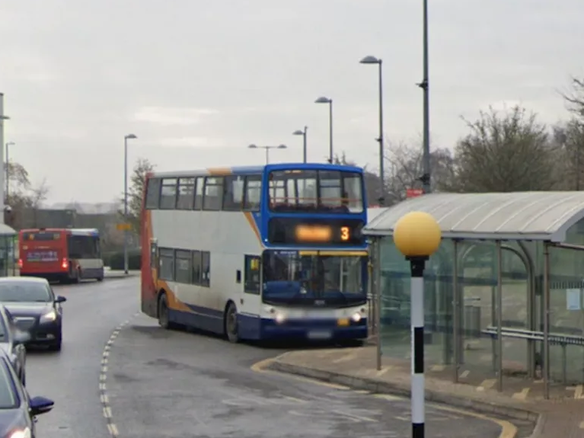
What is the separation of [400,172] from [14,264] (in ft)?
88.1

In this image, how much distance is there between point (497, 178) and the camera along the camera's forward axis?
4440 cm

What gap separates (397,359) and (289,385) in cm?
263

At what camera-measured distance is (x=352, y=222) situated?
26704 millimetres

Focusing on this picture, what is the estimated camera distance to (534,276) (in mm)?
18406

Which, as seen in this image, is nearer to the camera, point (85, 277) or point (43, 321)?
point (43, 321)

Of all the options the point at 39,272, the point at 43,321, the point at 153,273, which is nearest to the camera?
the point at 43,321

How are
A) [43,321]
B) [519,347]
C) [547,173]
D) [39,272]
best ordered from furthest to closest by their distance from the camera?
1. [39,272]
2. [547,173]
3. [43,321]
4. [519,347]

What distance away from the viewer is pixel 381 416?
651 inches

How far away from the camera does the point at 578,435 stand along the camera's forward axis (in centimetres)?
1366

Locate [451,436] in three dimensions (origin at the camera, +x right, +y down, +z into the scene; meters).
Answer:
(1.95, 2.65, 14.61)

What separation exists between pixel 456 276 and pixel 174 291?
14.3 m

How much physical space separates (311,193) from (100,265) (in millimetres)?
38621

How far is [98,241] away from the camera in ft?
207

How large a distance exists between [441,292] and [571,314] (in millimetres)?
2867

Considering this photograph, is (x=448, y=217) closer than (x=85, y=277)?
Yes

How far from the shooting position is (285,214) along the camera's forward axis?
26397 millimetres

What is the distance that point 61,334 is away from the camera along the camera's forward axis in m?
26.7

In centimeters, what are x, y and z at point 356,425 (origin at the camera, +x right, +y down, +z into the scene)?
(84, 269, 1567)

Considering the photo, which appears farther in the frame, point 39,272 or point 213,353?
point 39,272

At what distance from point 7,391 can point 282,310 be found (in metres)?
15.5

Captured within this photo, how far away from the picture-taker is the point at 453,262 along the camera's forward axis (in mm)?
19198

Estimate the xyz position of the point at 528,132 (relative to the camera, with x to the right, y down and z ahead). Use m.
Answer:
(9.37, -3.41, 47.45)
